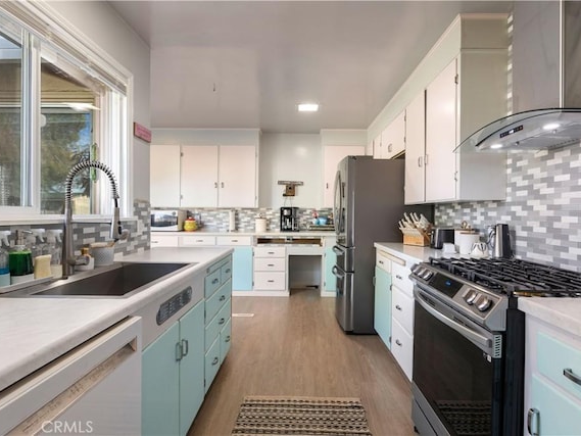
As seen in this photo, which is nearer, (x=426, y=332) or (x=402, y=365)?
(x=426, y=332)

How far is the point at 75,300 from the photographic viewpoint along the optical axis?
0.96 m

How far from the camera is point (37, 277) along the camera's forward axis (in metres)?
1.22

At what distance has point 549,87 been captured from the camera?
1239 mm

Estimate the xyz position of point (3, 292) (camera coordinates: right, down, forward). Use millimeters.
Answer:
(-997, 259, 1054)

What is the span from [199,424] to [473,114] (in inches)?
97.9

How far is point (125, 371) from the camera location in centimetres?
86

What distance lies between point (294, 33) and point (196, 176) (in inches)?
117

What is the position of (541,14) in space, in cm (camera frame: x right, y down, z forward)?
(112, -91, 132)

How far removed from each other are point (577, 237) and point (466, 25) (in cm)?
143

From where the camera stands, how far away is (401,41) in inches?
85.8

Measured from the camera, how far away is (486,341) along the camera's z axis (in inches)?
39.4

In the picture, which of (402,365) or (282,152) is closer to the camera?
(402,365)

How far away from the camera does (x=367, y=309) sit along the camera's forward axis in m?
2.90

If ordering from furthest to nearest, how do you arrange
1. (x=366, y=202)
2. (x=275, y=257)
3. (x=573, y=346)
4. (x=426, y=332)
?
(x=275, y=257), (x=366, y=202), (x=426, y=332), (x=573, y=346)

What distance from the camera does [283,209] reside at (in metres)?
4.77

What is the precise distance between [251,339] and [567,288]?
2.40 meters

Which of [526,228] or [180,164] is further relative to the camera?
[180,164]

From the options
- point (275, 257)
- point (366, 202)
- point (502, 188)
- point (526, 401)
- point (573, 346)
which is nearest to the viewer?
point (573, 346)

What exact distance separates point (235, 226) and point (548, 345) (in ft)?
14.4

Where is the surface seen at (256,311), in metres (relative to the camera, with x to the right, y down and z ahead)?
(-0.40, 1.13, 3.61)

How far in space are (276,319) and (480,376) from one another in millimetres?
2529

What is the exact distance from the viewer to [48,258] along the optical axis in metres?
1.26
